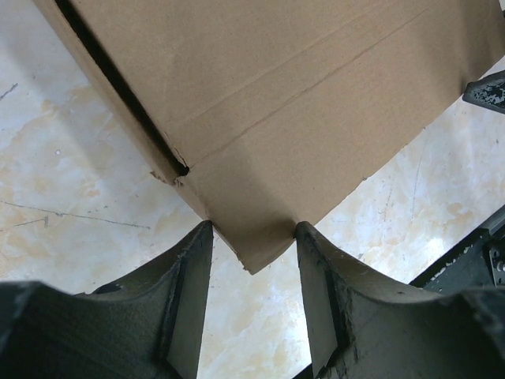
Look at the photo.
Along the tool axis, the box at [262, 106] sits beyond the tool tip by 1.5 in.
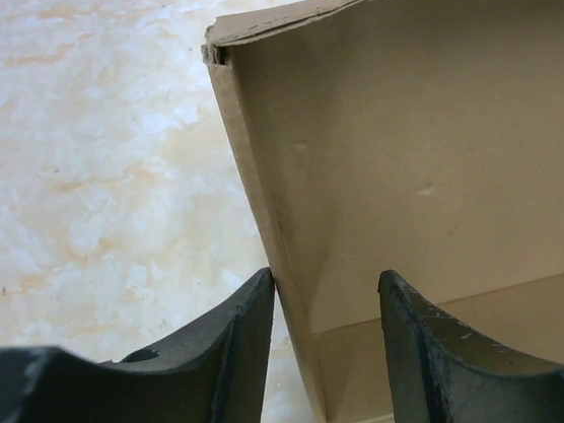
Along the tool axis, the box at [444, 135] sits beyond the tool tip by 2.8 in.
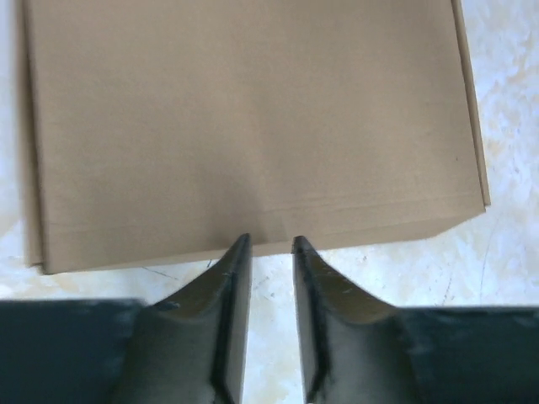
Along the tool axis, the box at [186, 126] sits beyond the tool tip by 1.9 in.
